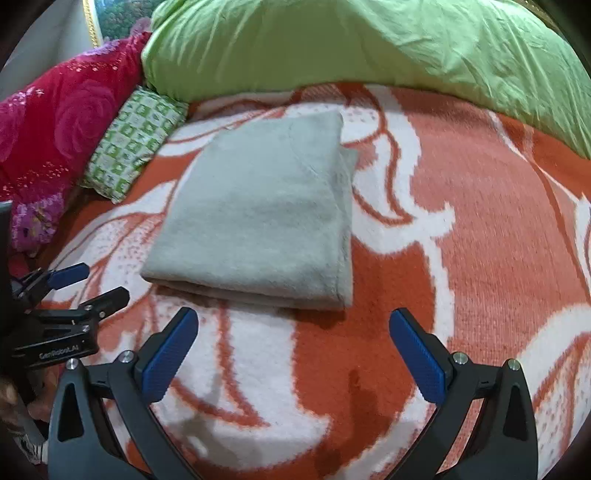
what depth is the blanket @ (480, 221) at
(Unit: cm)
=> 20.8 centimeters
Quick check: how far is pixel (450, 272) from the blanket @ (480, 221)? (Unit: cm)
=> 9.6 centimeters
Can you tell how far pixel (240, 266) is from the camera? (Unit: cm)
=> 19.4 centimeters
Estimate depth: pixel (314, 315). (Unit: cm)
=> 20.4 centimeters
